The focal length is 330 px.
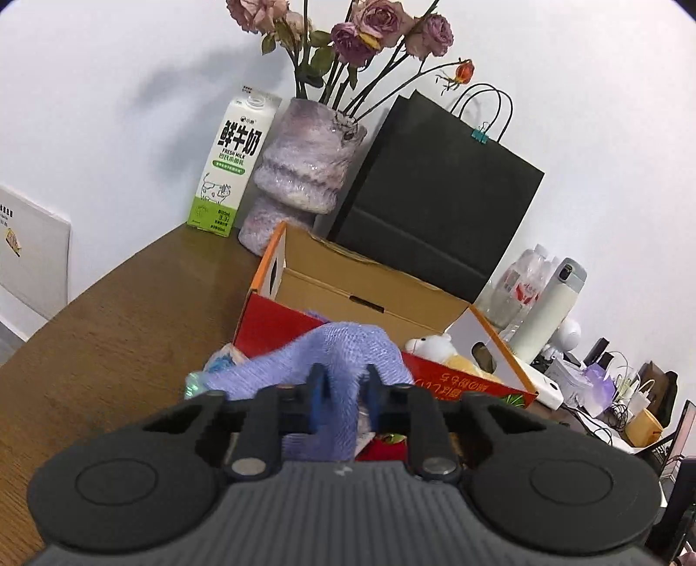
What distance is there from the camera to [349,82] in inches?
14.28

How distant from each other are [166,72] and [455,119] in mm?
530

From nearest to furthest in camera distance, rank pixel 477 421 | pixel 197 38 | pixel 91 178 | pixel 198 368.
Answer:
pixel 477 421 < pixel 198 368 < pixel 197 38 < pixel 91 178

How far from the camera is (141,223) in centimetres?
56.7

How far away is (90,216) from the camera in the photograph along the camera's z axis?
55.0 cm

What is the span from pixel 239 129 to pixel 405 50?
0.844 feet

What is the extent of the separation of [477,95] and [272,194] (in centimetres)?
41.5

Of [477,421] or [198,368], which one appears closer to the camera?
[477,421]

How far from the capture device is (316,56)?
1.231ft

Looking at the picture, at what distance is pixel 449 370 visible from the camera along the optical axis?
10.99 inches

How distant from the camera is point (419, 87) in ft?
1.57

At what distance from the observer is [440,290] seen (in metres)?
0.50

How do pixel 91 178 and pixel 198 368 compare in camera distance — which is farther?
pixel 91 178

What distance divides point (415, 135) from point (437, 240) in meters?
0.16

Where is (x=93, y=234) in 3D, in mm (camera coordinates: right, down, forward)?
(-572, -130, 568)

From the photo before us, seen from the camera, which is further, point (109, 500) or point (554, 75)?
point (554, 75)

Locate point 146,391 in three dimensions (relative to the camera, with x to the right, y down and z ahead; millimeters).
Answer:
(-144, 72, 196)

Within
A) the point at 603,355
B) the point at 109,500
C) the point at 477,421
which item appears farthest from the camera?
the point at 603,355

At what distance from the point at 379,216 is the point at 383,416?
1.325 feet

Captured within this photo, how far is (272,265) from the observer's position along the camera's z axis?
0.33 metres

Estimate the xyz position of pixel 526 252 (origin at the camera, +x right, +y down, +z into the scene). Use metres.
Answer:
(0.383, -0.083, 0.611)

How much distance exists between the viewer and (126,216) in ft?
1.83

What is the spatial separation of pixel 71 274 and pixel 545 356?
46.80 inches
